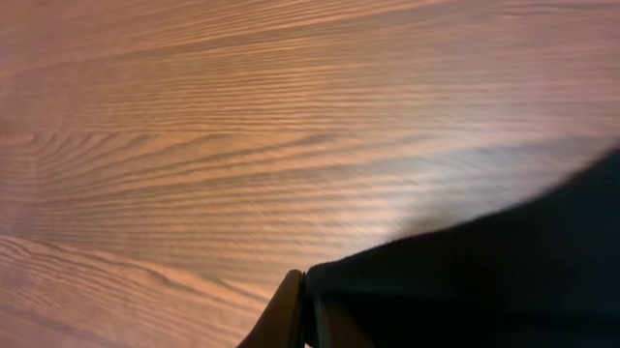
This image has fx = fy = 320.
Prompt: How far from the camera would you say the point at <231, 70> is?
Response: 11.1in

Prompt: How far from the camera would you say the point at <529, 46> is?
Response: 7.8in

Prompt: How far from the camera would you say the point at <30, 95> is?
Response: 15.4in

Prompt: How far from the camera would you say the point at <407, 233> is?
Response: 8.2in

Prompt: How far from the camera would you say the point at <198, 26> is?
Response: 12.1in

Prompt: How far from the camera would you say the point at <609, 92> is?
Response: 7.1in

